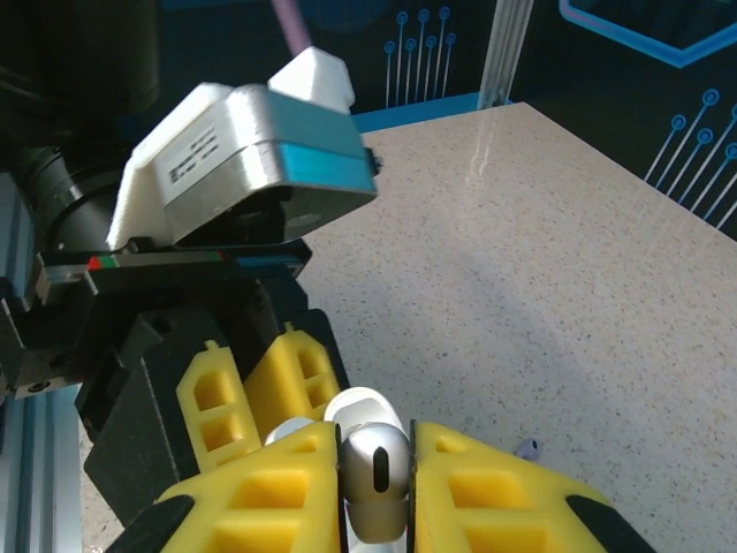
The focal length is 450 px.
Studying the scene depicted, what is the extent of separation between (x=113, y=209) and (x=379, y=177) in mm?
468

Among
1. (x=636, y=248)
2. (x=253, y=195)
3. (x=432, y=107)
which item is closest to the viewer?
(x=253, y=195)

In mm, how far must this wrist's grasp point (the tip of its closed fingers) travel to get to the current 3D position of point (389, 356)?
310

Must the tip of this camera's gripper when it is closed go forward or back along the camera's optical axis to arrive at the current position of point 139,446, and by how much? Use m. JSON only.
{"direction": "forward", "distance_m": 0.024}

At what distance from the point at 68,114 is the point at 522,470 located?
6.68 inches

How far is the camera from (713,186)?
1.765 ft

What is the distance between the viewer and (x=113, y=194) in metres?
0.158

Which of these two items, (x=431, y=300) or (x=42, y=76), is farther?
(x=431, y=300)

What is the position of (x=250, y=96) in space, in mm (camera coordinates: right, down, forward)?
(-25, -38, 92)

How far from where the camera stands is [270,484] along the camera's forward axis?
6.9cm

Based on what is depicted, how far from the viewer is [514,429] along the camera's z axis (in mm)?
356

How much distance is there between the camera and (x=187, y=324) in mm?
128

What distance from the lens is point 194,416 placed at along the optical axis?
0.378 ft

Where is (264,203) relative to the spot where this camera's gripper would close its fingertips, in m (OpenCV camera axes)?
(-0.025, -0.052, 0.007)

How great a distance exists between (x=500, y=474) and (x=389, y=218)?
1.574ft

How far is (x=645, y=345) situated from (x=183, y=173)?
17.46 inches

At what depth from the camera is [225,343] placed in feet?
0.432

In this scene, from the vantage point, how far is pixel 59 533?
0.293 m

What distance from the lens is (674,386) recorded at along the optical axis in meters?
0.388

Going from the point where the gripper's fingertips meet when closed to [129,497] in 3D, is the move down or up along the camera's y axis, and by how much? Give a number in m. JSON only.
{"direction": "down", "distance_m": 0.025}

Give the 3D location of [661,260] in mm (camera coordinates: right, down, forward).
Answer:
(327, -23, 501)

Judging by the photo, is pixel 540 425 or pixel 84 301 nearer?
pixel 84 301

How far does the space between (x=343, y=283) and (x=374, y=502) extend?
379 mm

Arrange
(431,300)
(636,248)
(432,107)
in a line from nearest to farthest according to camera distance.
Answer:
(431,300) < (636,248) < (432,107)

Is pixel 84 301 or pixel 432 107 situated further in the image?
pixel 432 107

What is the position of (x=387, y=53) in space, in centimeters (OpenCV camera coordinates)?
(2.7, -35.3, 69.6)

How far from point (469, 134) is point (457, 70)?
0.522ft
